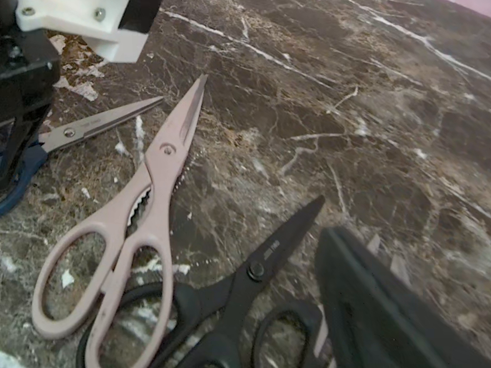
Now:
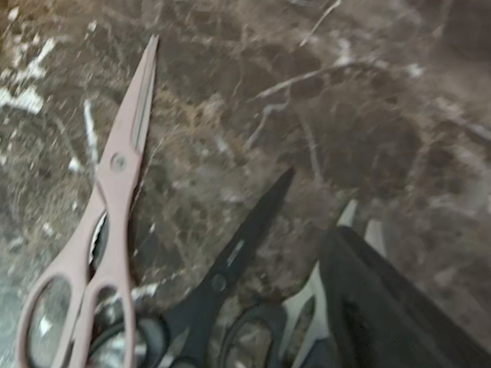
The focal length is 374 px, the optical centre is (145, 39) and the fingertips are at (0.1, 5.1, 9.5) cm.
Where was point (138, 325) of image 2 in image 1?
[174, 290]
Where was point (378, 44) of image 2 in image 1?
[389, 128]
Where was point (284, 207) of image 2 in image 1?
[314, 227]
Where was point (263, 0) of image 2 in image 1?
[295, 76]
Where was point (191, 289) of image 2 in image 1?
[224, 277]
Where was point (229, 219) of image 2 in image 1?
[264, 226]
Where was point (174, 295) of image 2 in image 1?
[207, 279]
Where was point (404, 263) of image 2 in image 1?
[428, 299]
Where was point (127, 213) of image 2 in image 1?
[170, 191]
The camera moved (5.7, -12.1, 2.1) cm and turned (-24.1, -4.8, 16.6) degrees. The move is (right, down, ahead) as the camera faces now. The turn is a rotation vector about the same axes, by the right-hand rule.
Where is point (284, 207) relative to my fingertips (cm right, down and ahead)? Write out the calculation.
Same point in image 1: (314, 227)
Lens distortion: small
With the camera's turn undone = (314, 227) rotated by (24.1, 4.8, -16.6) degrees = (360, 6)
Disparity in y = 6 - 207 = -201 px
Pixels from centre = 6 - 39 = -33 px
Depth = (focal length * move down - pixels from centre * move ahead) / disparity = (374 * (-12.1) - (-33) * 2.1) / (-201) = (-4525.4 - (-69.3)) / (-201) = -4456.1 / (-201) = 22.2 cm
Right of the camera: about 8.3 cm
Down from the camera: about 9.3 cm
Offset = (right, down, depth) - fingertips = (8.3, 9.3, 22.2) - (0.1, 5.1, 9.5) = (8.2, 4.2, 12.7) cm
Between the fingers? no
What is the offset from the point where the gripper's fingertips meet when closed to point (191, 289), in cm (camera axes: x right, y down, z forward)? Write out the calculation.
Same point in image 1: (224, 277)
Lens distortion: small
With the camera's turn undone = (224, 277) rotated by (24.1, 4.8, -16.6) degrees = (281, 68)
Disparity in y = 68 - 289 = -221 px
Pixels from centre = 68 - 39 = 29 px
Depth = (focal length * move down - pixels from centre * move ahead) / disparity = (374 * (-12.1) - 29 * 2.1) / (-221) = (-4525.4 - 60.9) / (-221) = -4586.3 / (-221) = 20.8 cm
Right of the camera: about 2.6 cm
Down from the camera: about 13.0 cm
Offset = (right, down, depth) - fingertips = (2.6, 13.0, 20.8) - (0.1, 5.1, 9.5) = (2.5, 7.9, 11.3) cm
Between the fingers? no
